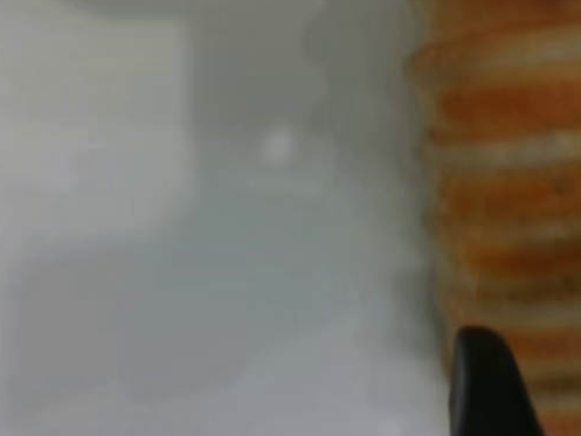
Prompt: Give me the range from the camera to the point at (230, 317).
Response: 13.1 cm

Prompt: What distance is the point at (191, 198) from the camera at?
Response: 12.7 cm

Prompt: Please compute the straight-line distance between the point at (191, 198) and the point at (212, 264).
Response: 1.3 cm

